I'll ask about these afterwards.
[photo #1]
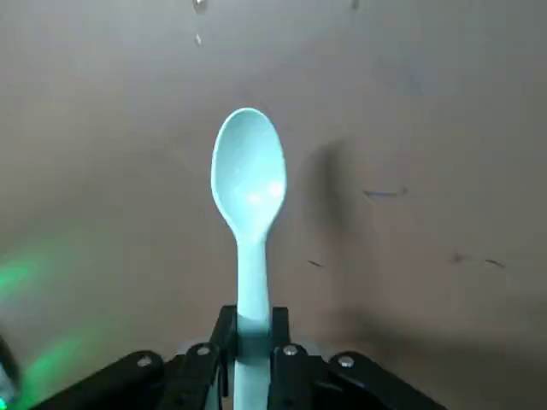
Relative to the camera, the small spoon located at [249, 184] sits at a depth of 149 millimeters.
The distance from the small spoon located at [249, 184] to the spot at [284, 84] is 58 millimeters.
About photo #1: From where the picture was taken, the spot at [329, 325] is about 207 millimeters away.
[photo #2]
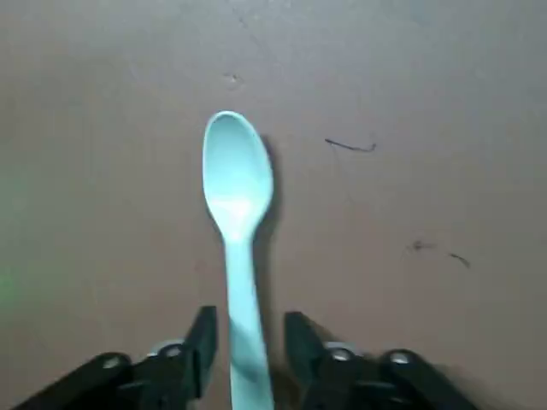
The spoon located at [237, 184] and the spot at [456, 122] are 90 millimeters apart.
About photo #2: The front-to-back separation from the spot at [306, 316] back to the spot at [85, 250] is 61 millimeters.
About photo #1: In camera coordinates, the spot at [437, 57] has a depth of 137 millimeters.
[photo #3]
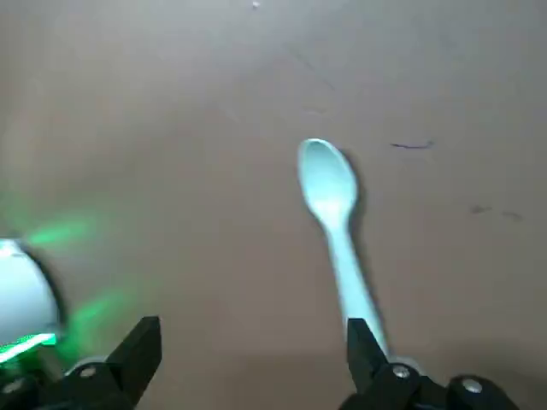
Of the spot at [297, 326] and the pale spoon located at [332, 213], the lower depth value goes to the pale spoon located at [332, 213].
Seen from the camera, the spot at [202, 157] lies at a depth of 264 millimeters.
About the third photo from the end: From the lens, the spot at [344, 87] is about 157 millimeters away.
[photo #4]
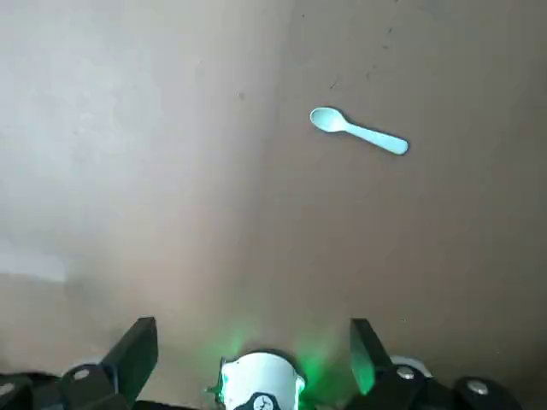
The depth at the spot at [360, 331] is 124 millimeters.
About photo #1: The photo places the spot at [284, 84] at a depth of 169 millimeters.
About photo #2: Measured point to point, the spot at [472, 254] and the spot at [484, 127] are 45 millimeters apart.
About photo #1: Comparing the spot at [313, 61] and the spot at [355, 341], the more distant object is the spot at [355, 341].
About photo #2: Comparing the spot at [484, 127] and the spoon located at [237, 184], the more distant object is the spoon located at [237, 184].
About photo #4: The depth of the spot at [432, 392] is 93 millimeters.
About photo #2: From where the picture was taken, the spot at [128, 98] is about 180 millimeters away.
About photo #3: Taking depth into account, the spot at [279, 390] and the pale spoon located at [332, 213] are 181 millimeters apart.
